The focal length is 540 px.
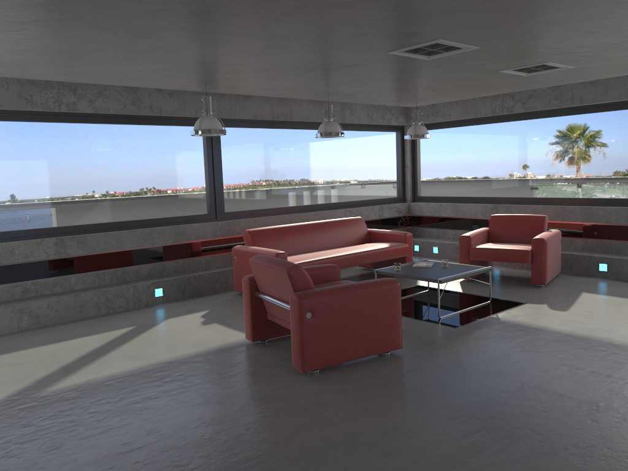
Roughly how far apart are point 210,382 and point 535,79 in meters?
5.17

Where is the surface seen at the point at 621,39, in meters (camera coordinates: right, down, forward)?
(2.60, -1.65, 4.59)

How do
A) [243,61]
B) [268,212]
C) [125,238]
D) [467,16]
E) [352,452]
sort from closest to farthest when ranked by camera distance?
[352,452] → [467,16] → [243,61] → [125,238] → [268,212]

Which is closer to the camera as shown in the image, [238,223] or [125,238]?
[125,238]

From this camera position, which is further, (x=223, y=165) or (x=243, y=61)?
(x=223, y=165)

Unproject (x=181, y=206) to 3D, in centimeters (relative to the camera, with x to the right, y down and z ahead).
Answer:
(-188, -40, 772)

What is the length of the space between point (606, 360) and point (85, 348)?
4713 mm

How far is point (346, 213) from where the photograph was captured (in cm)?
960

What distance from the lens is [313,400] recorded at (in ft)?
12.8

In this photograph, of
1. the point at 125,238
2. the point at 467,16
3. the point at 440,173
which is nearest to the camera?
the point at 467,16

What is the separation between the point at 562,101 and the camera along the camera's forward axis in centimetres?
820

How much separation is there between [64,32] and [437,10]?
251 cm

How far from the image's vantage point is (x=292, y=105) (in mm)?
8680

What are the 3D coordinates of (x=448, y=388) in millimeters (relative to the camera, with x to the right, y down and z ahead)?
(992, 1132, 4025)

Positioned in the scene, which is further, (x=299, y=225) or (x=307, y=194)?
(x=307, y=194)

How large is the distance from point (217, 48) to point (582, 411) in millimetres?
3751

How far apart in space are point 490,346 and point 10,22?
4490 millimetres

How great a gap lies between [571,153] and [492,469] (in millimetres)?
6699

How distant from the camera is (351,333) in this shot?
452 centimetres

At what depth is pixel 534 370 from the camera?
4.31m

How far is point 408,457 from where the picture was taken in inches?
121

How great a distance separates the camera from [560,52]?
5028 mm

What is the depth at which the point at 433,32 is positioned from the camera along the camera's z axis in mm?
4118
